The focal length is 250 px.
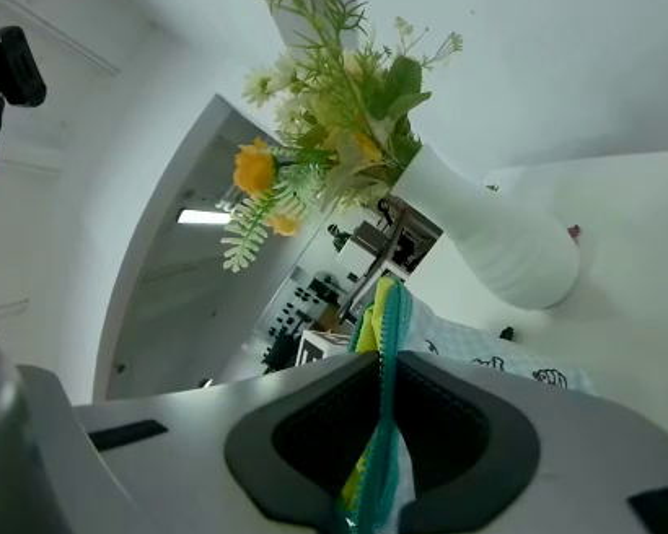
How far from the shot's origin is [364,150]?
16.2 centimetres

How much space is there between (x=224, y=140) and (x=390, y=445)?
3.417m

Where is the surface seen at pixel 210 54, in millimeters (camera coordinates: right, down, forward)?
(-786, -1169, 1087)

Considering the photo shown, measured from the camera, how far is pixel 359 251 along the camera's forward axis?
1.839 meters

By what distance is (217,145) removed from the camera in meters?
2.748

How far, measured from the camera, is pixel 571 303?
165mm

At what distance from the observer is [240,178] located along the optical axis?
0.159 metres

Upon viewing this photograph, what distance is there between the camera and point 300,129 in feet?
0.518

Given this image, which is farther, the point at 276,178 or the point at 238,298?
the point at 238,298

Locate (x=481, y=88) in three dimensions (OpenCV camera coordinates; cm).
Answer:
(33.0, -41.6, 41.0)

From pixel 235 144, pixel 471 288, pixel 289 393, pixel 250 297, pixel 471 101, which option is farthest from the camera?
pixel 250 297

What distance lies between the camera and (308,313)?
15.634ft

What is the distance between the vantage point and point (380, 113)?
0.148 metres

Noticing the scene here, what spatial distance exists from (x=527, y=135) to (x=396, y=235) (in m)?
1.652

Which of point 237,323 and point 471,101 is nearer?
point 471,101

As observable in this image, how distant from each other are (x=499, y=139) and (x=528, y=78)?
0.258 meters

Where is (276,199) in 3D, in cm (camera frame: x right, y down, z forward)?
(-3.8, -4.3, 15.8)

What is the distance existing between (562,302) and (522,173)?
1.144 ft

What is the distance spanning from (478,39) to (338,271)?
163.44 inches

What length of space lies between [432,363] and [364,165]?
13.8 centimetres

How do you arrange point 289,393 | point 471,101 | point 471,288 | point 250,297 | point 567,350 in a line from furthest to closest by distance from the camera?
1. point 250,297
2. point 471,101
3. point 471,288
4. point 567,350
5. point 289,393

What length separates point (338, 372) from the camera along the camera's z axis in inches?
3.65

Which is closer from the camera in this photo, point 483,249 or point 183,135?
point 483,249
